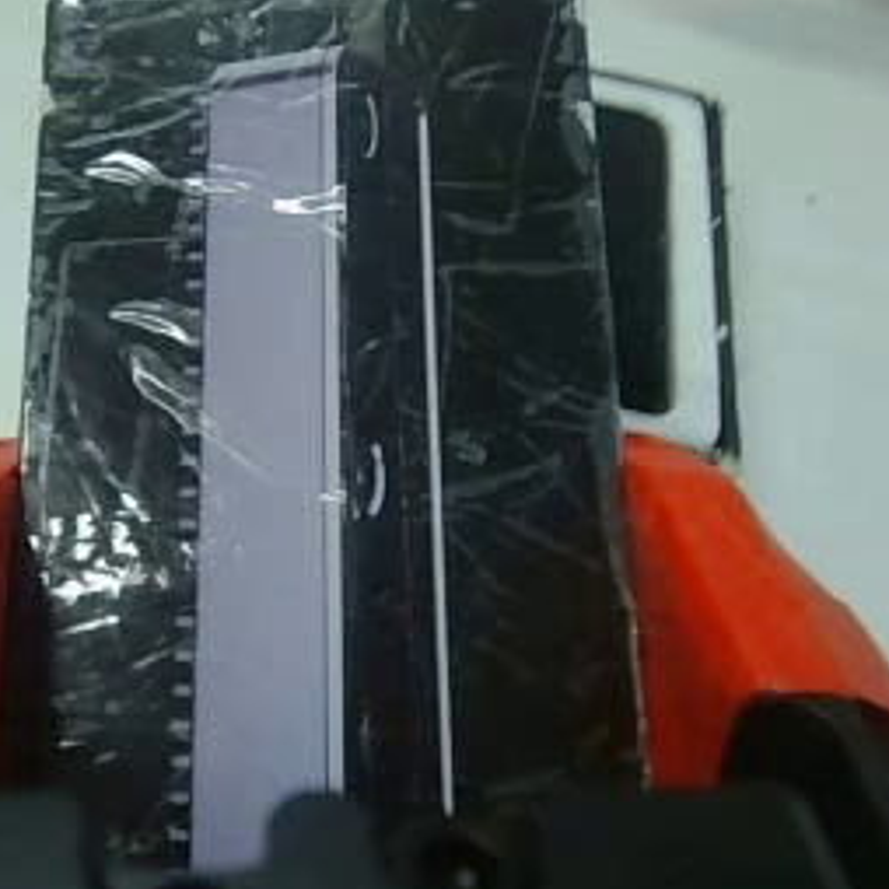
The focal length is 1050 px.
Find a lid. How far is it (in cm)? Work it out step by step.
Pixel: (313, 386)
Endpoints: (24, 420), (618, 382)
Apparent size = √((618 - 24)² + (420 - 382)²) = 595 px
Actual size ≈ 6.6 cm
Depth = focal length · actual size / apparent size = 1050 · 6.6 / 595 = 11.6 cm
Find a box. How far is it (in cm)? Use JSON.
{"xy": [684, 264], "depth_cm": 18.7}
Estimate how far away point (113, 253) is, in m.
0.124
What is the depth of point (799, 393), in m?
0.204
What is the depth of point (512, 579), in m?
0.108
